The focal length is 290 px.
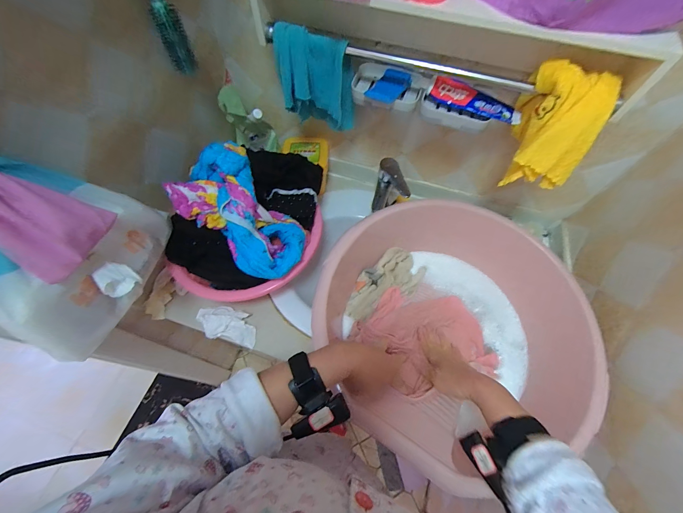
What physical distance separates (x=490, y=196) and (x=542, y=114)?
0.325m

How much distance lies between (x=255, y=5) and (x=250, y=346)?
622mm

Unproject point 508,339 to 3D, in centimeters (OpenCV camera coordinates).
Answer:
(33.9, 16.9, 59.2)

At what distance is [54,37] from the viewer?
0.427 m

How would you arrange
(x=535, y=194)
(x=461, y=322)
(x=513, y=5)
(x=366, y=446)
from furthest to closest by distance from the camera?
1. (x=366, y=446)
2. (x=535, y=194)
3. (x=461, y=322)
4. (x=513, y=5)

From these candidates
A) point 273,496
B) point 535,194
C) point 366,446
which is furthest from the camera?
point 366,446

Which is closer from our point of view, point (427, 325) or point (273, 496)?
point (273, 496)

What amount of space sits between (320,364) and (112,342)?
0.561 m

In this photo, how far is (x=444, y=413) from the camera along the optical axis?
1.435 ft

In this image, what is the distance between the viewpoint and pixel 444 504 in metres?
0.948

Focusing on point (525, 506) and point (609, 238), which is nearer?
point (525, 506)

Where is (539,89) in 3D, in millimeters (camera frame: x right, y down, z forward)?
(298, -252, 438)

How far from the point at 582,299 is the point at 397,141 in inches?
19.64

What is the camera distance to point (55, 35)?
43.0cm

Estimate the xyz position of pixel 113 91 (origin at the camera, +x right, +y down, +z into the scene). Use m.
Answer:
(-0.407, -0.293, 0.518)

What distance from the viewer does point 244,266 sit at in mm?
518

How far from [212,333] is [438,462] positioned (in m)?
0.464

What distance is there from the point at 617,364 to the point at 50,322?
87.8cm

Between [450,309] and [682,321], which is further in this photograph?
[450,309]

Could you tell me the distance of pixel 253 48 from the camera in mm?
616

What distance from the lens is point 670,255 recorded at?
1.500 ft

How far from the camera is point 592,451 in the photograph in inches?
18.67

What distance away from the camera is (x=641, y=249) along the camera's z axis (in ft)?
1.683
